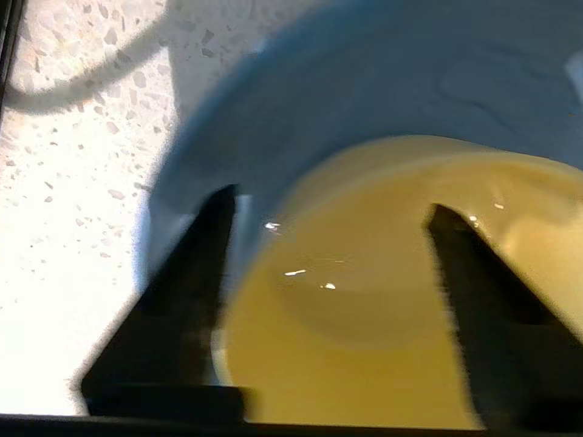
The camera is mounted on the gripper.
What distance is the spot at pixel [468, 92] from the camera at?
The depth is 127 mm.
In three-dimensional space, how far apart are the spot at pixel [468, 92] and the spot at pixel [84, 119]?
The distance is about 124 mm.
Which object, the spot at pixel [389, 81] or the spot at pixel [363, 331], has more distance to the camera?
I'd go with the spot at pixel [363, 331].
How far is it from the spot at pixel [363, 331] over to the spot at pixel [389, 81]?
Approximately 95 mm.
